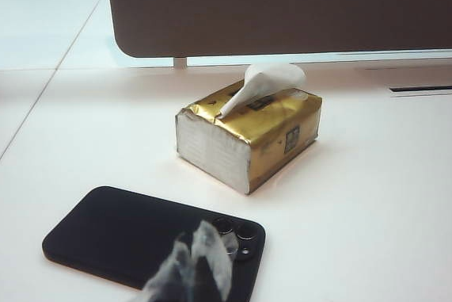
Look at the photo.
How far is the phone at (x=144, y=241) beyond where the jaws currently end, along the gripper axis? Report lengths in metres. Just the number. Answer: 0.132
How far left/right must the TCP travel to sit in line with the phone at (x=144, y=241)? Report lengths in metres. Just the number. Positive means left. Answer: 0.055
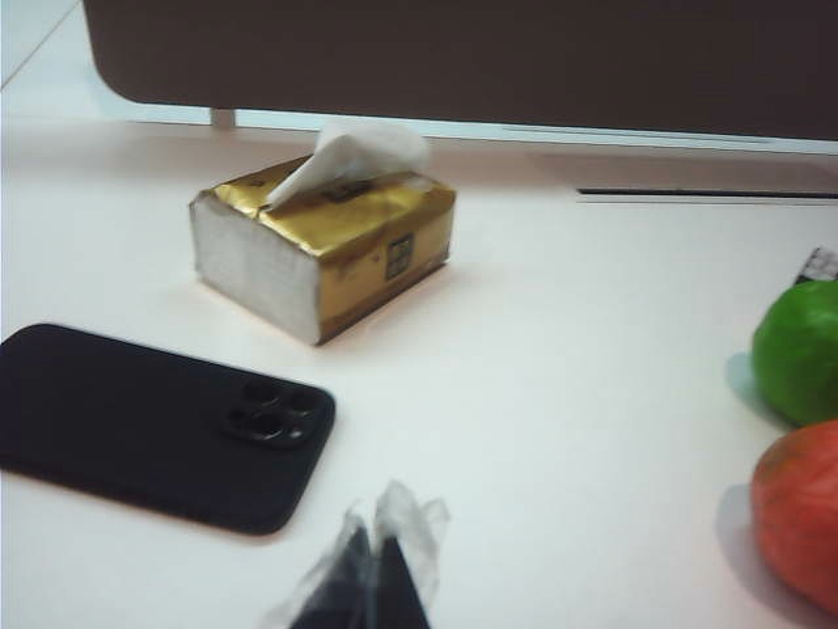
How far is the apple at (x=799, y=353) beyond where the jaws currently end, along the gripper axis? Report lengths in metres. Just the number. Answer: 0.194
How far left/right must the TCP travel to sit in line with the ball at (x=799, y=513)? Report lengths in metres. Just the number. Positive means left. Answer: -0.143
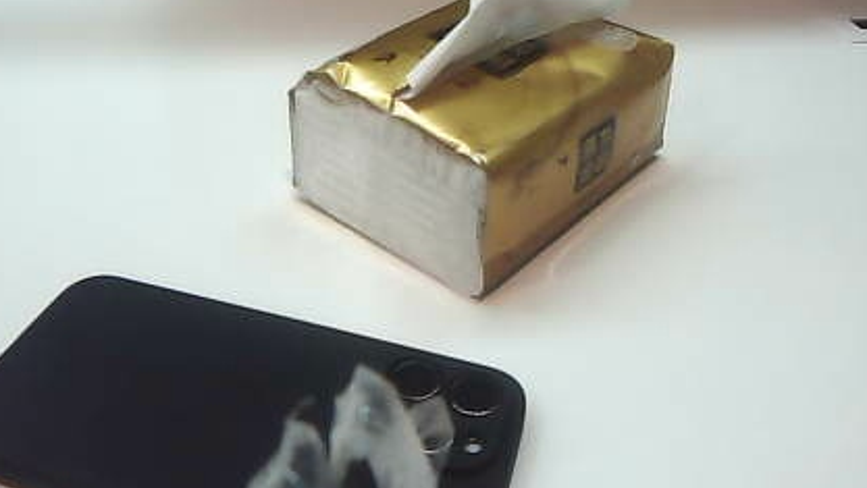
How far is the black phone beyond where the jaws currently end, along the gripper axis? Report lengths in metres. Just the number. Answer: 0.134
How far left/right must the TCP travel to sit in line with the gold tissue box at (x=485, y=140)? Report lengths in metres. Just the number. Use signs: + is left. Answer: -0.029
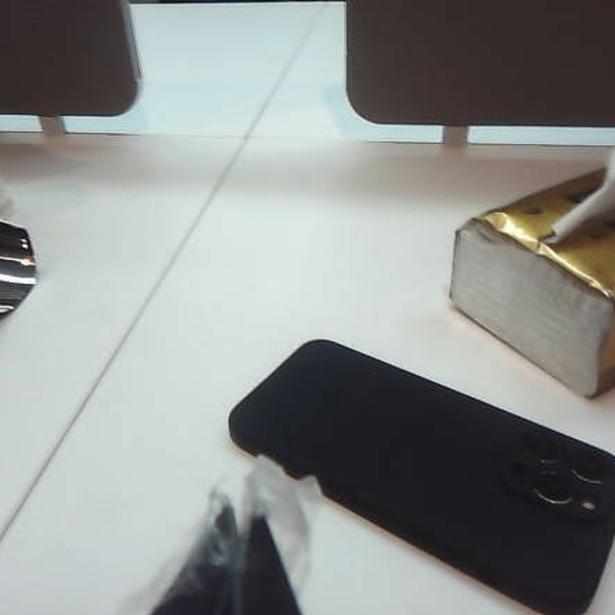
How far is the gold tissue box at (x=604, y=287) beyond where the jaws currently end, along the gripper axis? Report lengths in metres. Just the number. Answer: 0.184
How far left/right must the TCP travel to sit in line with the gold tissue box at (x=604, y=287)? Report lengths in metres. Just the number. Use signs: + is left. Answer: -0.143
